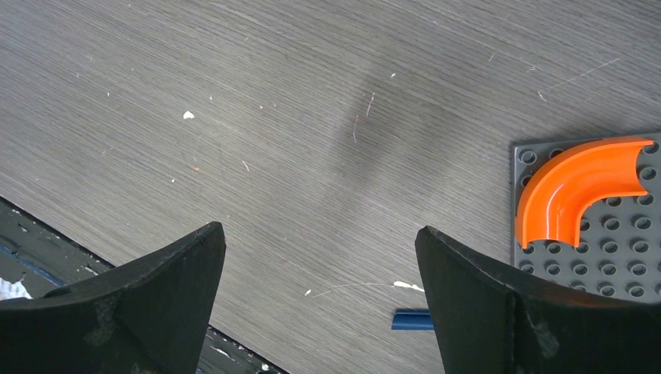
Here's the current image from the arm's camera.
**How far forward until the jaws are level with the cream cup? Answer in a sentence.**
The camera can't see the cream cup from here.

